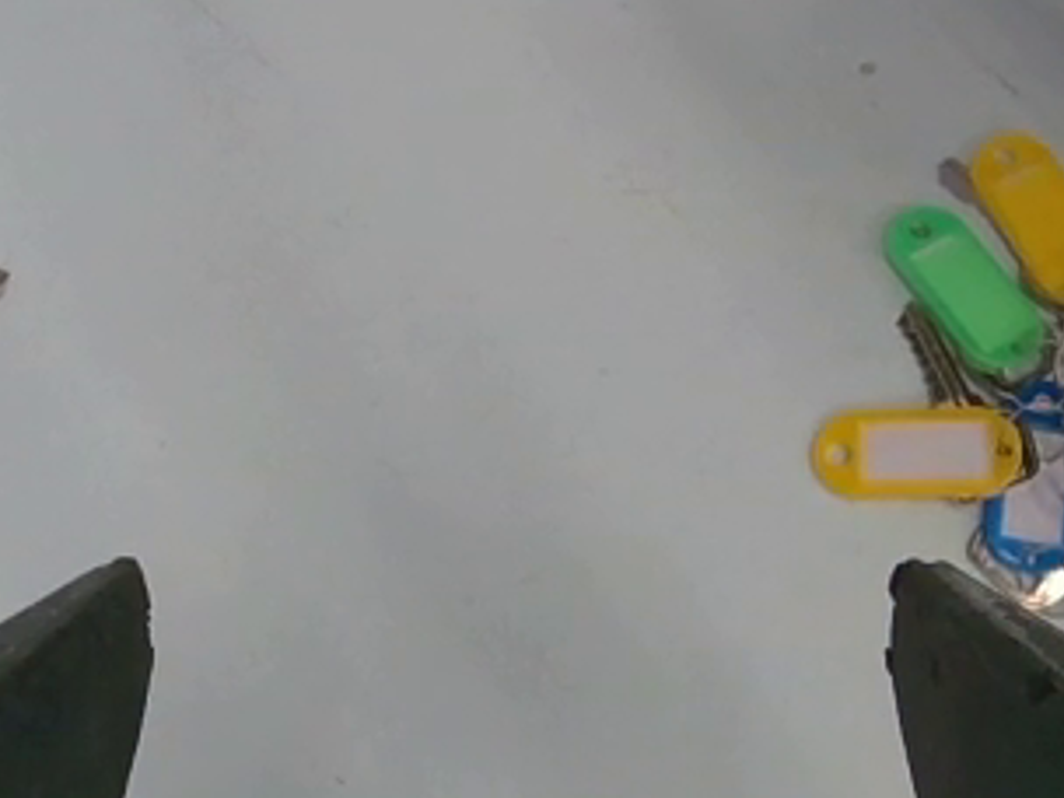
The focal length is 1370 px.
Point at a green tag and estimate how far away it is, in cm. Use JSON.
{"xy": [932, 250], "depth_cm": 34.3}
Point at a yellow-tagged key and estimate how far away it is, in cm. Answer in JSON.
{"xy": [1020, 180], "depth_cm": 34.8}
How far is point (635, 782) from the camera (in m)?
0.318
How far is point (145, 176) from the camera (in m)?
0.369
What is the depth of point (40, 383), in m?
0.354
